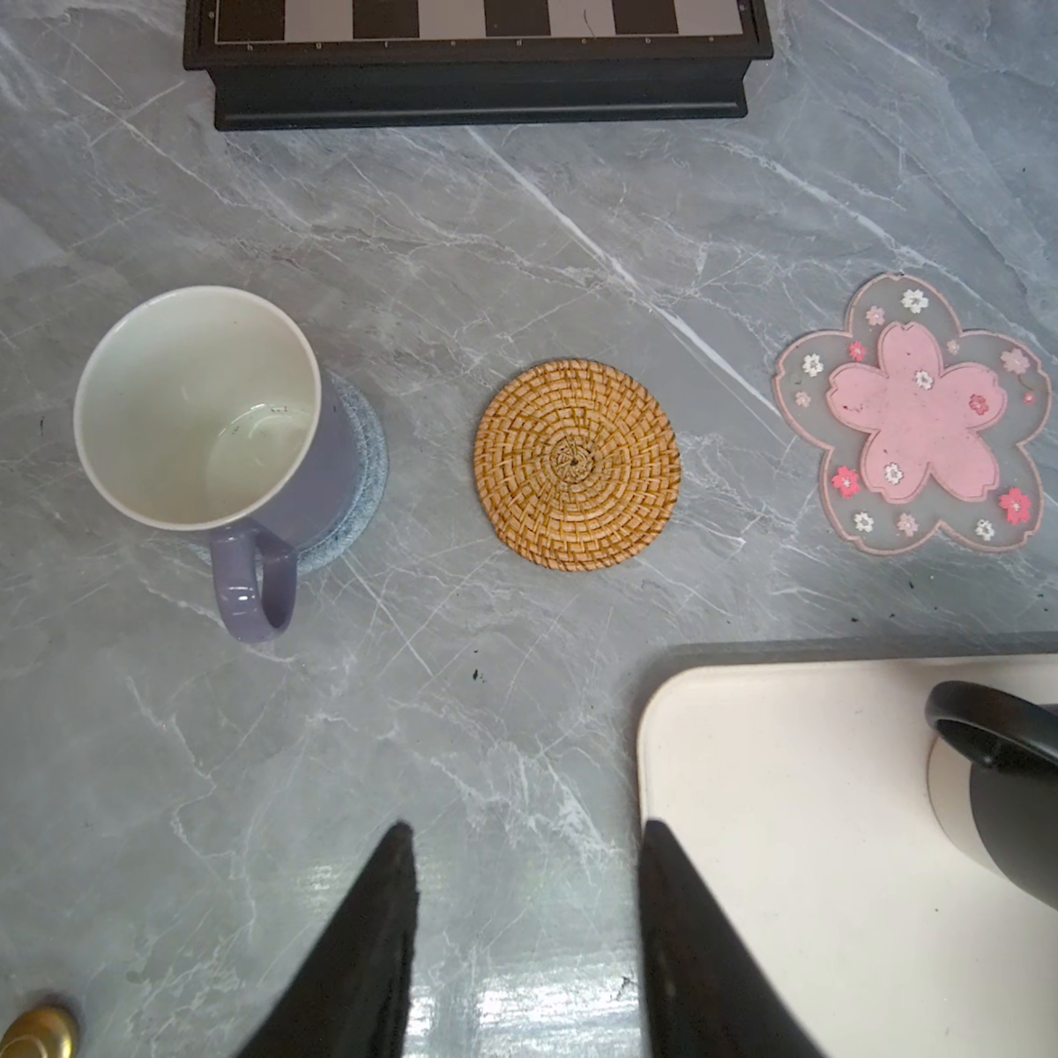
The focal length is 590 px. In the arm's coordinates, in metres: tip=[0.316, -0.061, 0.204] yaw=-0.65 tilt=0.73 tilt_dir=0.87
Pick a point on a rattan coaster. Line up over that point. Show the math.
Rattan coaster: pixel (576, 450)
Where the gripper would land: (502, 747)
Offset right in the picture ≈ 0.037 m
Offset up in the picture ≈ 0.136 m
Picture right, in the arm's axes = (cos(yaw), sin(yaw)) = (cos(-0.65), sin(-0.65)) = (0.796, -0.605)
Picture up, in the arm's axes = (-sin(yaw), cos(yaw)) = (0.605, 0.796)
Move = offset right × picture right + offset up × picture up = 0.037 × (0.796, -0.605) + 0.136 × (0.605, 0.796) = (0.112, 0.086) m
New position = tip + move = (0.316, -0.061) + (0.112, 0.086) = (0.428, 0.025) m
Length of the move = √(0.112² + 0.086²) = 0.141 m
Lined up before the move (within 0.02 m)? 0.141 ≥ 0.02, so no
